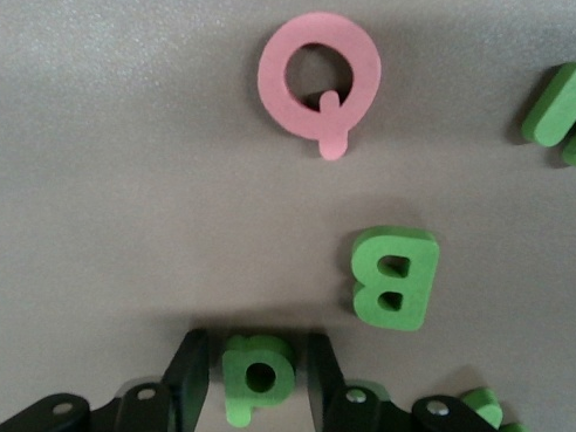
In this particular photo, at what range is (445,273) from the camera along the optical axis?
14.7 cm

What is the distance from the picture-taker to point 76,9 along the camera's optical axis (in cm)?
12.3

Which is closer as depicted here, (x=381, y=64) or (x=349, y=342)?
(x=381, y=64)

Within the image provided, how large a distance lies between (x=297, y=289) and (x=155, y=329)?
0.052m

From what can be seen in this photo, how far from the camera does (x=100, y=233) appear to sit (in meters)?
0.146

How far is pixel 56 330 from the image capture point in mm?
159

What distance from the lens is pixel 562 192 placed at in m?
0.136

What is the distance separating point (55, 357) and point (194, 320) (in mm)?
54

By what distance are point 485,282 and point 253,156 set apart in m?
0.085

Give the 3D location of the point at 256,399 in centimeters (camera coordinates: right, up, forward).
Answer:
(-1.1, -6.3, 15.6)

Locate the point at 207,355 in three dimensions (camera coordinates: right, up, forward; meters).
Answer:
(-0.028, -0.049, 0.161)

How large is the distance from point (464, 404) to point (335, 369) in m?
0.037

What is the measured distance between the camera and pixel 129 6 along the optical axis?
0.122 meters

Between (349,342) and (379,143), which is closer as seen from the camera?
(379,143)

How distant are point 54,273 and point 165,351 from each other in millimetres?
46

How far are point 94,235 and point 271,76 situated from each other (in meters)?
0.077

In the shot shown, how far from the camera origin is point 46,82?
130 millimetres

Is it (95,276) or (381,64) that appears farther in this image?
(95,276)

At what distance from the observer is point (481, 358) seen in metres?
0.157

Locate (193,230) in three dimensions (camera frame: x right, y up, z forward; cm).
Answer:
(-3.0, -0.4, 14.4)

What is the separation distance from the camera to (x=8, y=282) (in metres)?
0.153
